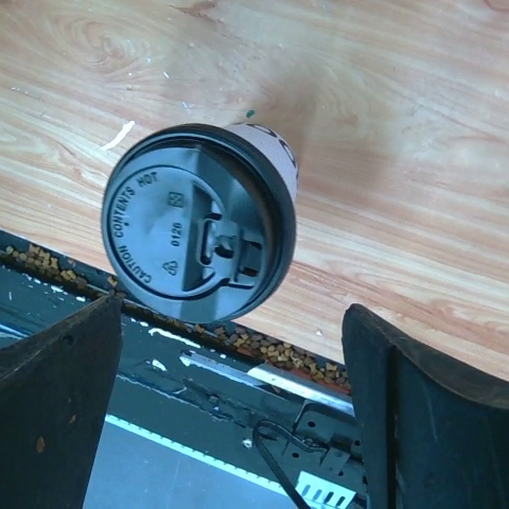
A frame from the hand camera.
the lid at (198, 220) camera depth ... 18.8 cm
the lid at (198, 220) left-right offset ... left by 1.5 cm
